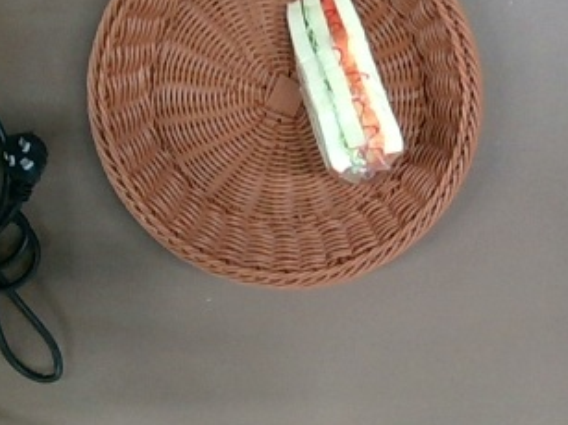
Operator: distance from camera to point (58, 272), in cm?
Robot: 64 centimetres from the camera.
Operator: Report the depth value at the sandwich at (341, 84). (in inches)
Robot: The sandwich at (341, 84) sits about 19 inches away.
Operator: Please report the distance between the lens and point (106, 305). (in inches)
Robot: Estimated at 26 inches.
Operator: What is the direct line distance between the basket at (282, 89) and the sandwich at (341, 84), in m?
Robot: I'd say 0.09 metres.
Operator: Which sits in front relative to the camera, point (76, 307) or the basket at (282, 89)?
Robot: Pretty sure it's the basket at (282, 89).
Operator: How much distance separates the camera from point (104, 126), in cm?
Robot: Roughly 54 centimetres.
